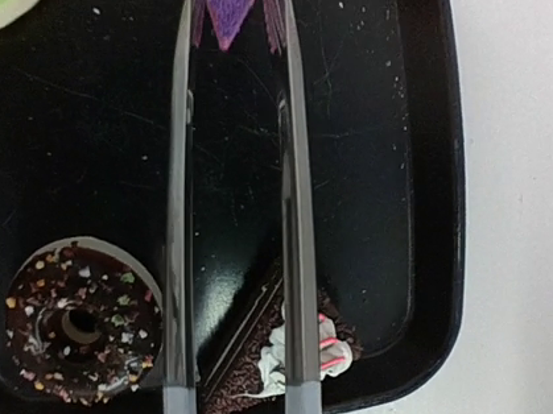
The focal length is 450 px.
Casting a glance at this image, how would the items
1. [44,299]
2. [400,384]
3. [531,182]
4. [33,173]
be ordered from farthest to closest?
[531,182] → [400,384] → [33,173] → [44,299]

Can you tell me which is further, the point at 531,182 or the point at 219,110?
the point at 531,182

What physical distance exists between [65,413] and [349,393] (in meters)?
0.134

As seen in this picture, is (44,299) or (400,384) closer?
(44,299)

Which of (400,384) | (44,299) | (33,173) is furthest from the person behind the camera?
(400,384)

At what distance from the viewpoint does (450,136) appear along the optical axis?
18.3 cm

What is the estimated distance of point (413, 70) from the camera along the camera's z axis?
0.194 m

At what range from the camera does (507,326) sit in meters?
0.232

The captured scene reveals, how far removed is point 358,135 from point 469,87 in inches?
2.59

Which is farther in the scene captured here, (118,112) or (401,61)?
(401,61)

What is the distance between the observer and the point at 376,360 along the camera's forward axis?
21.1 cm

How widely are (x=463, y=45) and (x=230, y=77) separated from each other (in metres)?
0.116

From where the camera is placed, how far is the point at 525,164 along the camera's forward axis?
0.219m

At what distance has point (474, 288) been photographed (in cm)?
22.3

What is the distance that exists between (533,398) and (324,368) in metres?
0.180

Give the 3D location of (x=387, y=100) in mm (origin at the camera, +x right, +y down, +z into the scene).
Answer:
(50, -48, 199)

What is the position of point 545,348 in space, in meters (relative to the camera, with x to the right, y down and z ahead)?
(0.171, 0.087, 0.242)

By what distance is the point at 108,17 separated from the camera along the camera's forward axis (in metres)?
0.170

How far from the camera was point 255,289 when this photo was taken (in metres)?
0.196

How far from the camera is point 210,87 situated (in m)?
0.183

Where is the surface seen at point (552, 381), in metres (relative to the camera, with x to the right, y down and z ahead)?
(0.186, 0.113, 0.249)

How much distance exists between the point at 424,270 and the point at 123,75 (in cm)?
16.1

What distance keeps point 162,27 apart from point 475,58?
5.88 inches
